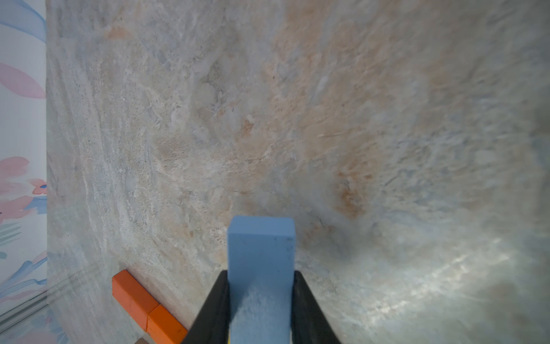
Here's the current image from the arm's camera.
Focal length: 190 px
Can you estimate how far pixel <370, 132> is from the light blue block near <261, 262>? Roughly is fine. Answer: about 7 centimeters
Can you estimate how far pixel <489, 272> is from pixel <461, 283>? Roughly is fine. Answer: about 1 centimeter
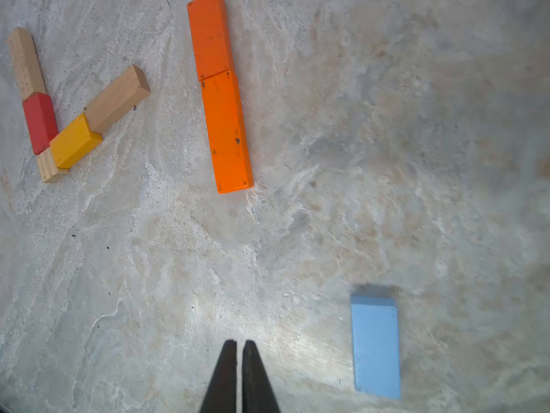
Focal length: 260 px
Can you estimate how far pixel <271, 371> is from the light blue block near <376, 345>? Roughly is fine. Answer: about 9 centimeters
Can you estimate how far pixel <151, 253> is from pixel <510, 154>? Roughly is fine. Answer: about 29 centimeters
